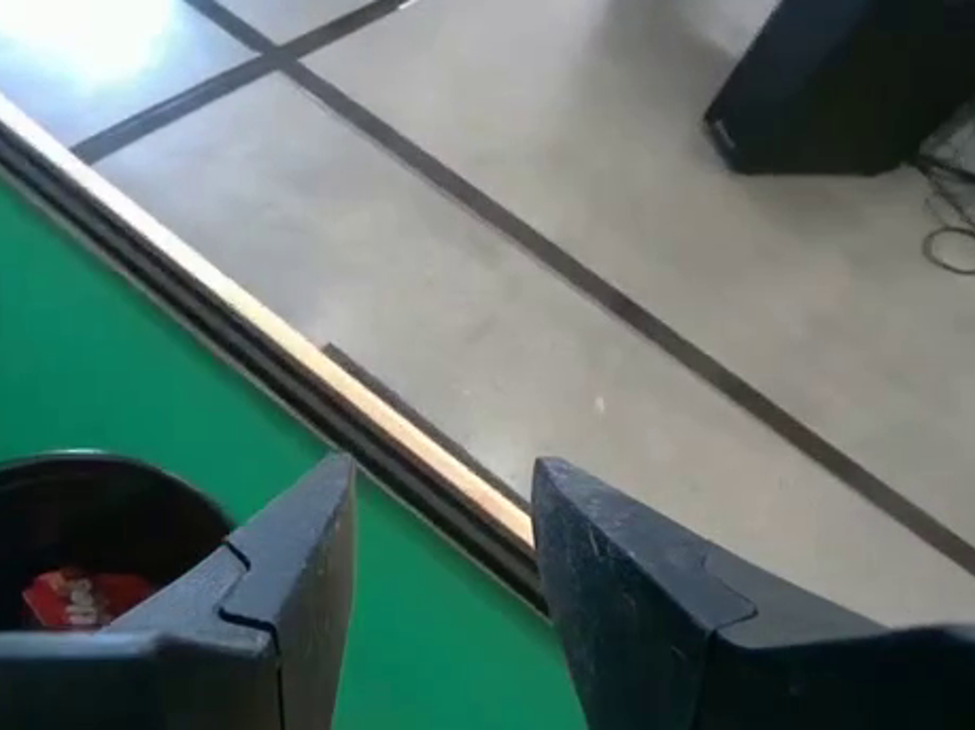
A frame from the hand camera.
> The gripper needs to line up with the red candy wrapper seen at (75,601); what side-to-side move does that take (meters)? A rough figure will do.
left 0.15 meters
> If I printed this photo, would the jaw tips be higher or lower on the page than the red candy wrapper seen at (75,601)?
higher
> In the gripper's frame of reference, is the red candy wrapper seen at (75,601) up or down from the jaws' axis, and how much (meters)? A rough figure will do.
down 0.14 meters
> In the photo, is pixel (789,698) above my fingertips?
no
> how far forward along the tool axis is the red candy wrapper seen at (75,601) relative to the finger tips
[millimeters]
146 millimeters
